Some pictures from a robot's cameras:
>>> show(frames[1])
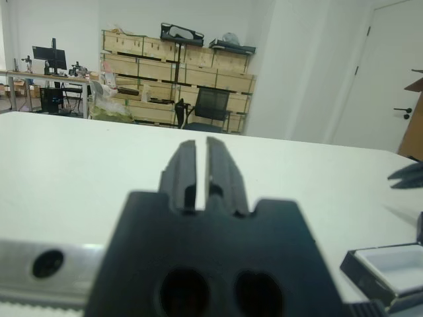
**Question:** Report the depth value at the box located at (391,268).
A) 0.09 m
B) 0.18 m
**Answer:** B

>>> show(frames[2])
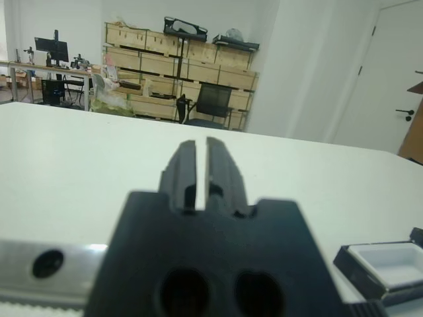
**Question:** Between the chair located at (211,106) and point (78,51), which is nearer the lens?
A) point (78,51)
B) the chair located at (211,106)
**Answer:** B

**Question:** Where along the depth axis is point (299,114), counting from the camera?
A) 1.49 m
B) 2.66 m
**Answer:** B

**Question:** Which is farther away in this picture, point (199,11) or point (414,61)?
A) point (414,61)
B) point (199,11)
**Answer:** B

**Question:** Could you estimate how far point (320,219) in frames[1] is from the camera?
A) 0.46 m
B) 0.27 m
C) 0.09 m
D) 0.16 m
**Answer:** B

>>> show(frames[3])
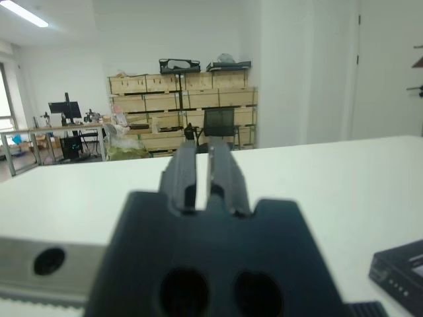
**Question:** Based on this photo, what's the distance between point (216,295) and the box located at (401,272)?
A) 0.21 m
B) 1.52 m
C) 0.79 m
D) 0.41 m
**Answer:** A

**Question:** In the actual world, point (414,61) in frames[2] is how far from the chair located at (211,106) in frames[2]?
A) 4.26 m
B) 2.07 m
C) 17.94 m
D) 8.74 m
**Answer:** B

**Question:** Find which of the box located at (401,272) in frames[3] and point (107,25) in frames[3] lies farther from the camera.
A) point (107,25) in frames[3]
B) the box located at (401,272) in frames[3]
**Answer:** A

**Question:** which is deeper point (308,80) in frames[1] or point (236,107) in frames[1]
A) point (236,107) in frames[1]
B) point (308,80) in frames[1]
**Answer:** A

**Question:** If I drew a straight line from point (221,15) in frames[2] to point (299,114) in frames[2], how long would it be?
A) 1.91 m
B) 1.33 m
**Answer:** A

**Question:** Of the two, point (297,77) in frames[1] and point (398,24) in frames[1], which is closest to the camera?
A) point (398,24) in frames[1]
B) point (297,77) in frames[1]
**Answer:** A

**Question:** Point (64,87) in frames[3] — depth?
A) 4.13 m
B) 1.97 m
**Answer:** A

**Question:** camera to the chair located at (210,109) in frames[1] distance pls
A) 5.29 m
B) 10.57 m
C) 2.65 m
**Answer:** C

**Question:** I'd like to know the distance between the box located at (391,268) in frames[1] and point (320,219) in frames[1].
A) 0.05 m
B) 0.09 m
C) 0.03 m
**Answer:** B

